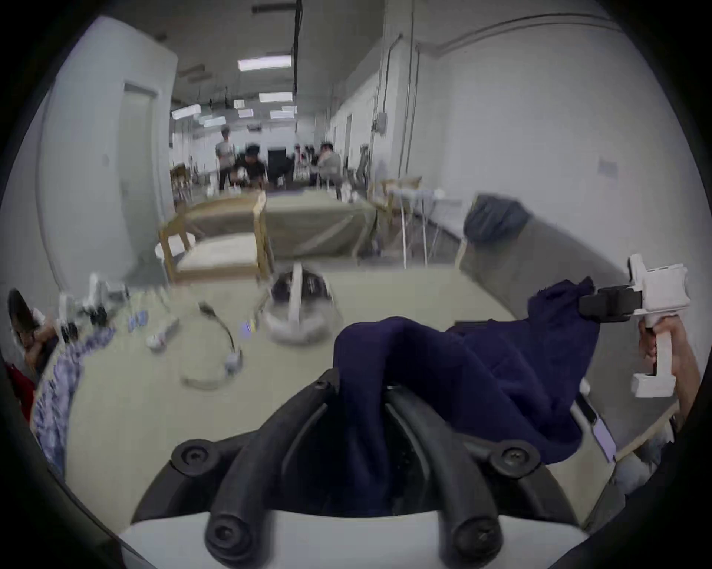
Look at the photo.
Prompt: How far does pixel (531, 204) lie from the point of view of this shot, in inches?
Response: ~59 inches

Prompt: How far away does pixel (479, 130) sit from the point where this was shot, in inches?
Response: ~73 inches

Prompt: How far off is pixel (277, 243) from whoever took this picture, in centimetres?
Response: ~171 centimetres

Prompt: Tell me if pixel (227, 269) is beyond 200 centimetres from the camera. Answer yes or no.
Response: no

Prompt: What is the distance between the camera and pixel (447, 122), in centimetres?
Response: ~235 centimetres

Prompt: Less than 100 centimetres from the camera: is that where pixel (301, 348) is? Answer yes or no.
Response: yes

